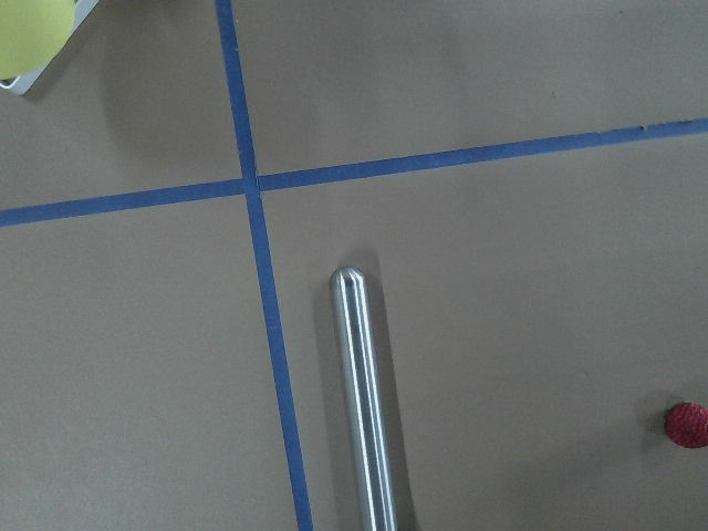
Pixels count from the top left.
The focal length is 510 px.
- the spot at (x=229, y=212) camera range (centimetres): 32.5
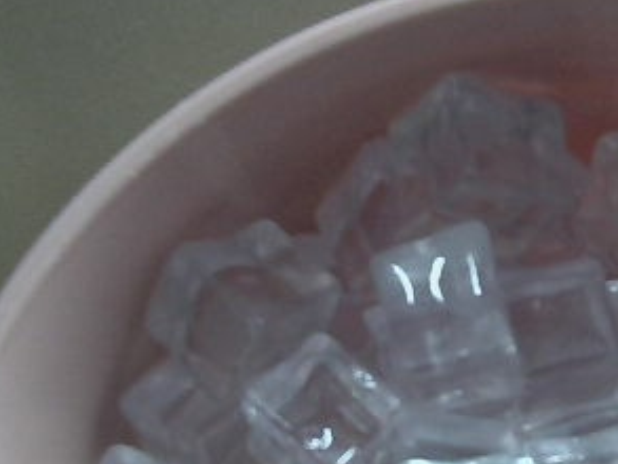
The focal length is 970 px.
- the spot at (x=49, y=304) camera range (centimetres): 14.1
